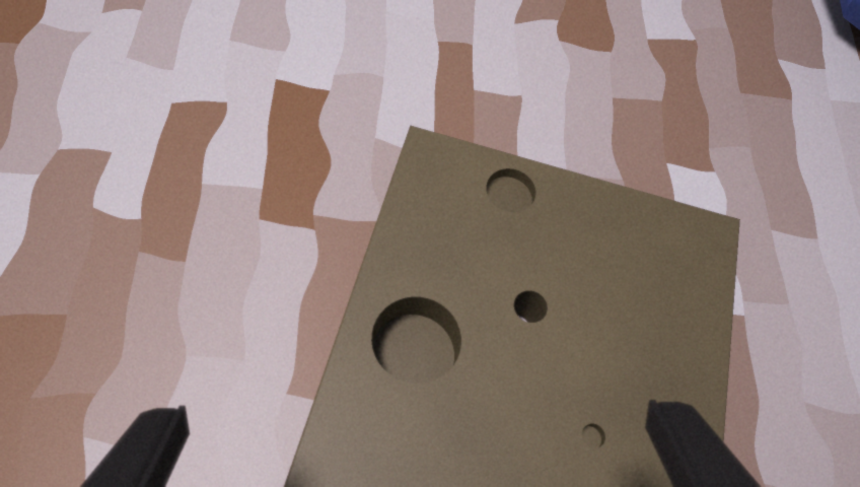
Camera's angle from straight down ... 27°
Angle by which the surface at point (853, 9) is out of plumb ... 27°
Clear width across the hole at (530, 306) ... 1 cm
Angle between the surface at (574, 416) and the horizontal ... 0°
